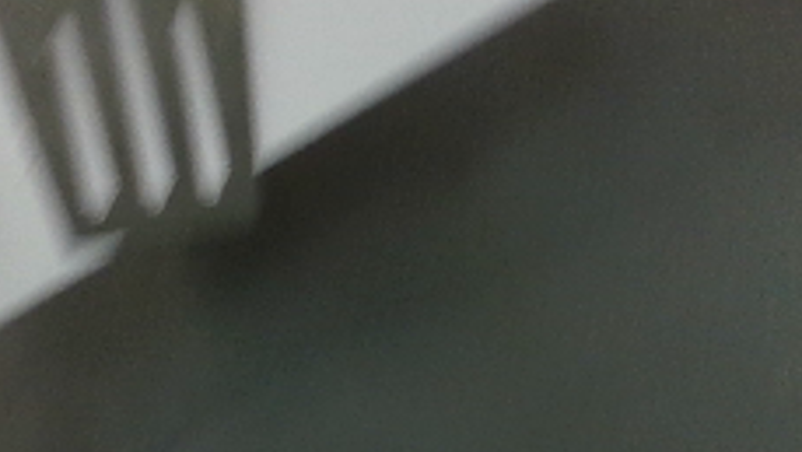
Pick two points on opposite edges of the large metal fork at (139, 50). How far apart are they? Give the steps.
True span ≈ 4.0 cm
Endpoints: (13, 60), (243, 43)
Span in the image = √((243 − 13)² + (60 − 43)²) = 231 px
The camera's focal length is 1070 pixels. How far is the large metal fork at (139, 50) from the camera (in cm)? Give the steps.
Depth = focal length × true span ÷ span in the image = 1070 × 4.0 ÷ 231 = 18.5 cm
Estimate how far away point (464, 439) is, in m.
0.345
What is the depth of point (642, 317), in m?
0.341
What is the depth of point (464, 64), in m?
0.417
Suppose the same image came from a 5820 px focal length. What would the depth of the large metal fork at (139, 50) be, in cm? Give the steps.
Depth = focal length × true span ÷ span in the image = 5820 × 4.0 ÷ 231 = 100.8 cm
